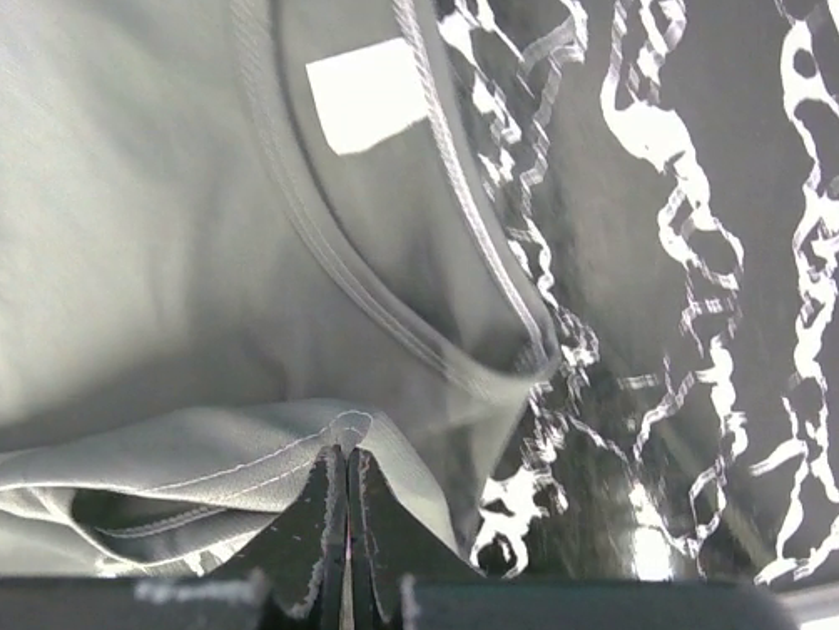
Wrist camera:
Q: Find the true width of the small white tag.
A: 0.032 meters
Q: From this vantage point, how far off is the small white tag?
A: 0.197 meters
